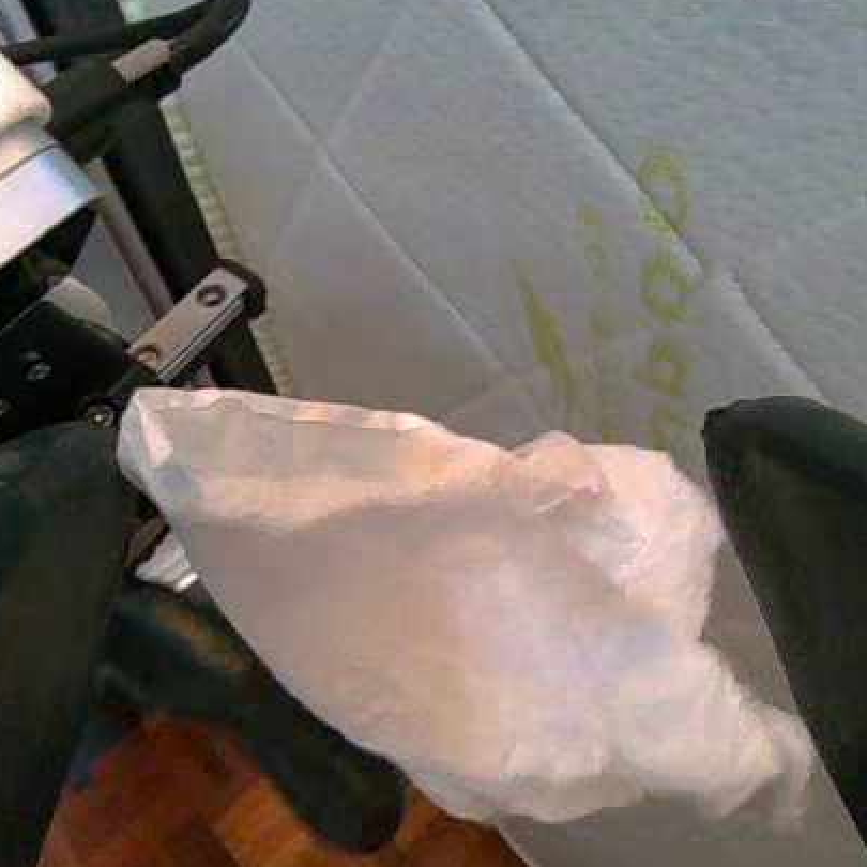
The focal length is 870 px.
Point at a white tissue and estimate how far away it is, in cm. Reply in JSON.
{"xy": [484, 609], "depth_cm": 9.9}
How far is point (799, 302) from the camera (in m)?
0.192
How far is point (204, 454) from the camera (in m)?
0.093
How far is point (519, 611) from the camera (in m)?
0.099
